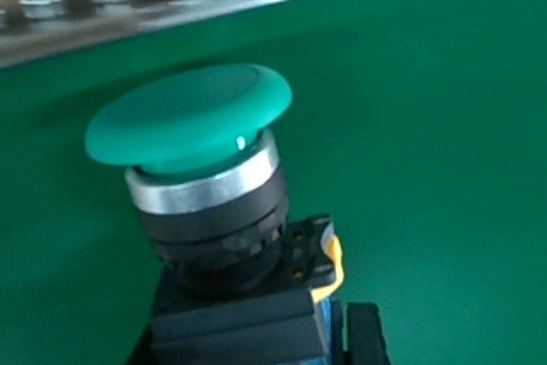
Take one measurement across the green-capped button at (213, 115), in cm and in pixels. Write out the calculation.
Real size: about 4.0 cm
Edges: (83, 142), (292, 100)
Apparent size = sqrt((292 - 83)^2 + (142 - 100)^2) = 213 px
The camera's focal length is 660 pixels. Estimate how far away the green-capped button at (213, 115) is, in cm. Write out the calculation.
Distance from the camera = focal length * real size / apparent size = 660 * 4.0 / 213 = 12.4 cm
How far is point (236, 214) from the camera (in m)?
0.122
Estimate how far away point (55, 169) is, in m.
0.156
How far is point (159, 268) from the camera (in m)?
0.172
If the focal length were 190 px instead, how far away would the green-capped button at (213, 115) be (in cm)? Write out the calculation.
Distance from the camera = focal length * real size / apparent size = 190 * 4.0 / 213 = 3.6 cm
